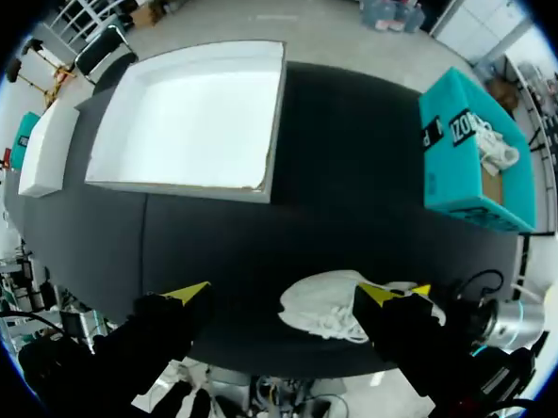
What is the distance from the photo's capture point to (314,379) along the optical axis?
0.31 metres

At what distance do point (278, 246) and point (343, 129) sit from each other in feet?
0.82

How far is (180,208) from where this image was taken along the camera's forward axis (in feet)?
1.13

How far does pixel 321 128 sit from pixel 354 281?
0.914 ft

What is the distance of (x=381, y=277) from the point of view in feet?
1.07

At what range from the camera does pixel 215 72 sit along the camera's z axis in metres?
0.36

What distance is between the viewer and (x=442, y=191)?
27.2 cm

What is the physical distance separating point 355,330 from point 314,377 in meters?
0.20

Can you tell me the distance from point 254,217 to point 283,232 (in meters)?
0.05

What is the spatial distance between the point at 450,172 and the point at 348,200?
20.5 centimetres

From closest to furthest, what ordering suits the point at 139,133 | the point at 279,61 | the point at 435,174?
the point at 435,174 < the point at 279,61 < the point at 139,133

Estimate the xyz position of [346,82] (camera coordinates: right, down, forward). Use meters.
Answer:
(0.147, -0.282, 0.358)

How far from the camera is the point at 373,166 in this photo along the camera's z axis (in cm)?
34.2

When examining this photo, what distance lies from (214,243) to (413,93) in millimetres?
575

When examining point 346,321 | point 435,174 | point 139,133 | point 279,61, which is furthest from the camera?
point 139,133

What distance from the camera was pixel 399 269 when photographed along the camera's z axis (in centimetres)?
32.6

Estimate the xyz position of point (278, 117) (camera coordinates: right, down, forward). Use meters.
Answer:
(-0.001, -0.140, 0.281)

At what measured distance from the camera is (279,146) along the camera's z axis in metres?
0.35

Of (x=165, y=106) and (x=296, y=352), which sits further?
(x=165, y=106)

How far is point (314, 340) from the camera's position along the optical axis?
32.0cm

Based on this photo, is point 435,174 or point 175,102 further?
point 175,102

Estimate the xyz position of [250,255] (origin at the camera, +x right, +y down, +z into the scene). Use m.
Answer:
(-0.050, 0.080, 0.334)

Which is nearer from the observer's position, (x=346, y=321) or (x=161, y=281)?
(x=346, y=321)
